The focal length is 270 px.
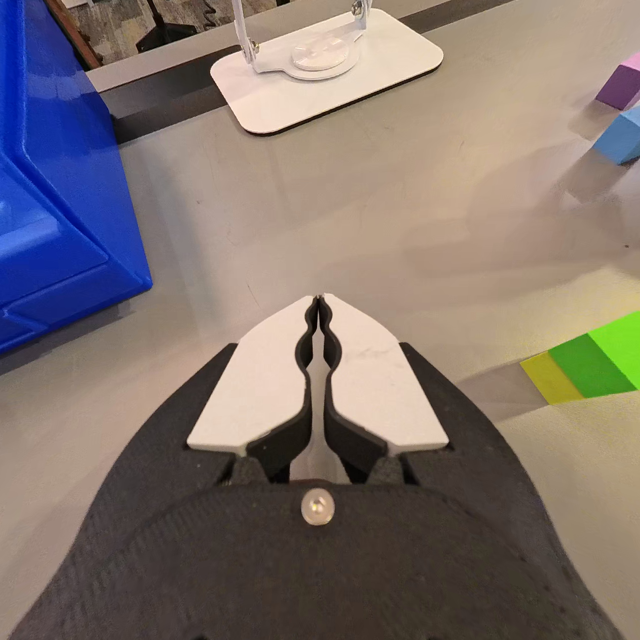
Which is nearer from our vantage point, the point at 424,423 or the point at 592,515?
the point at 424,423

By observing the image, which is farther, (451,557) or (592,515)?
(592,515)

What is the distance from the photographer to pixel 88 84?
26.5 centimetres

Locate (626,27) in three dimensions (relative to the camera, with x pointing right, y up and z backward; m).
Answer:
(0.313, 0.299, -0.274)

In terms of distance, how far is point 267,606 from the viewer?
38 mm

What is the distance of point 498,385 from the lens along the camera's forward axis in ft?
0.499

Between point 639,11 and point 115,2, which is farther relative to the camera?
point 115,2

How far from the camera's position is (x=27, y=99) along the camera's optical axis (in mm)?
130

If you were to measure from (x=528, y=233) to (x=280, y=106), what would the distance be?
0.256 m

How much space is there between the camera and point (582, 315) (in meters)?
0.163

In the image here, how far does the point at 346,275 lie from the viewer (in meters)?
0.191

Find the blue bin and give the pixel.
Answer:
(52, 173)

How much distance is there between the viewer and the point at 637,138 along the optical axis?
0.623 ft

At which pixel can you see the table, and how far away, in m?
[346,214], 0.213 m

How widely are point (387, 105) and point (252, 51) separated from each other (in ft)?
0.511

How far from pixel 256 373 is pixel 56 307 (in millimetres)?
156

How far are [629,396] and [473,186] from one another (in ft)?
0.548

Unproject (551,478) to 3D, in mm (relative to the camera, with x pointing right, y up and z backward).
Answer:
(114, -78, -133)

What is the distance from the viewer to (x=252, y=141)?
26.1 centimetres
